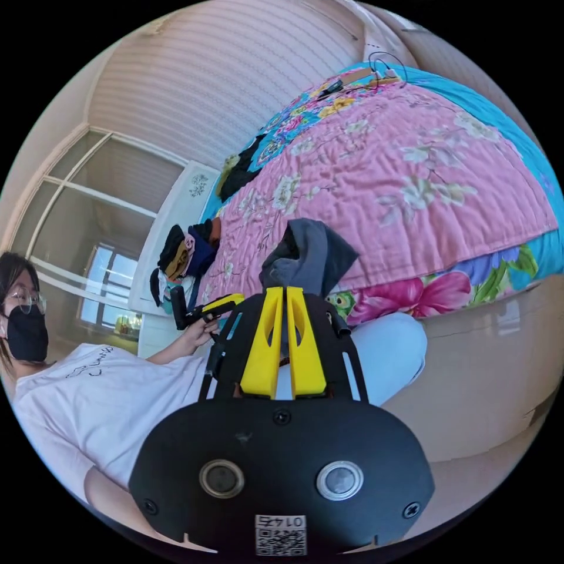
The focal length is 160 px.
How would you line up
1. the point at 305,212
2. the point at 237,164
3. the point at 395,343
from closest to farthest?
the point at 395,343, the point at 305,212, the point at 237,164

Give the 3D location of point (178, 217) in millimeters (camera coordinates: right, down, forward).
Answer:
(-1168, -793, 1557)

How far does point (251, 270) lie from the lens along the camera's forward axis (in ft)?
2.07

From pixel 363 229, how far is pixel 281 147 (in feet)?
3.02

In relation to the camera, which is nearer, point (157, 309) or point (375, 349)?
point (375, 349)

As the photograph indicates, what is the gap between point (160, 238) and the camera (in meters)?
1.41

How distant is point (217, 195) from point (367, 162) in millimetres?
1565

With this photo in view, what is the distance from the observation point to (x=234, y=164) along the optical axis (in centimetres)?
133.2

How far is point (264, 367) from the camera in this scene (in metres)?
0.07

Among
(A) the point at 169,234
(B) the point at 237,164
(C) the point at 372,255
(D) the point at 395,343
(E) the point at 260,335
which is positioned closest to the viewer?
(E) the point at 260,335

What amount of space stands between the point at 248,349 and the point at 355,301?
1.080 feet

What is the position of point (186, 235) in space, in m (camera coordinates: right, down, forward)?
(-0.621, -0.339, 0.945)

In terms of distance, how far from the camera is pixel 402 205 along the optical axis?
0.27 meters

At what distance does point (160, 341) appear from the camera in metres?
1.35

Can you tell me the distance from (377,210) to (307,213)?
21.9 cm

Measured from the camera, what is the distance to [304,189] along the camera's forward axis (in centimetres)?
52.7

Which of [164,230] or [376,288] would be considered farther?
[164,230]

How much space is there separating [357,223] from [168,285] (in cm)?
115.9

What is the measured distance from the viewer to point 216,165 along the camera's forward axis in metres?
1.90

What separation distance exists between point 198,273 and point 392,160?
1148mm

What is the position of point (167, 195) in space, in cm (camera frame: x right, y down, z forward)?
(-145.1, -117.8, 161.2)

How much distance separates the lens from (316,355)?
7.0 cm

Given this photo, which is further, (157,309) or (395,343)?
(157,309)
